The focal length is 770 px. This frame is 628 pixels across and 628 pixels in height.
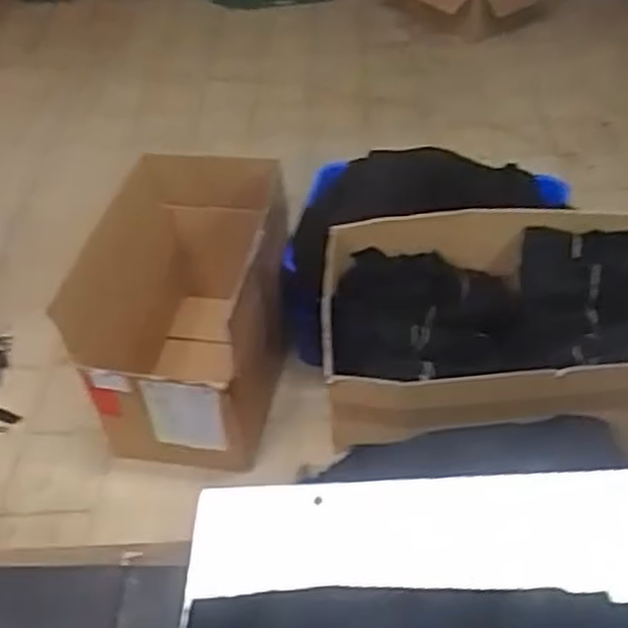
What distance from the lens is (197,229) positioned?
1844 mm

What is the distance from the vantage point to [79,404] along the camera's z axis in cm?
183.3

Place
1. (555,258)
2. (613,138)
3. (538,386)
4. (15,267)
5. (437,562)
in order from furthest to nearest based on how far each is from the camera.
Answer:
(15,267) > (613,138) > (555,258) > (538,386) > (437,562)

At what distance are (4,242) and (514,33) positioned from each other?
1831 millimetres

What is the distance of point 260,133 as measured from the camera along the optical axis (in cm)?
263.5

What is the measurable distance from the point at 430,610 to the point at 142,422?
45.60 inches

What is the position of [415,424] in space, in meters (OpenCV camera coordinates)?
(0.158, 0.170, 1.193)

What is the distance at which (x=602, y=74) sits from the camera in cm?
219.4

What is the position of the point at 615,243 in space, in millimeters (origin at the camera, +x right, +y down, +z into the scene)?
(523, -121, 1299)

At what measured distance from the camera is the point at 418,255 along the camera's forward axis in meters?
1.411

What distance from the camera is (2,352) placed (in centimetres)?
202.9

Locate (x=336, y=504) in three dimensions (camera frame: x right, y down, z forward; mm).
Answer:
(23, 183, 753)

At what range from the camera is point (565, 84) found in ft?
7.396

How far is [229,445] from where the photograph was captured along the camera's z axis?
1699 millimetres

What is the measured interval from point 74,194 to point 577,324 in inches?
76.58

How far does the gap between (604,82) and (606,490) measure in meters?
1.790

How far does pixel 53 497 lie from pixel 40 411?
0.234 metres

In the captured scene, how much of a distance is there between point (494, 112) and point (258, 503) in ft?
6.236

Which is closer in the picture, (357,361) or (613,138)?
(357,361)

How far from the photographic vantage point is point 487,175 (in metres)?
1.668

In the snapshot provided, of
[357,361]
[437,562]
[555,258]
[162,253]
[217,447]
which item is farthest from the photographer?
[162,253]

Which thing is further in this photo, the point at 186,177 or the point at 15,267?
the point at 15,267

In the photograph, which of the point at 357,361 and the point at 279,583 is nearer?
the point at 279,583
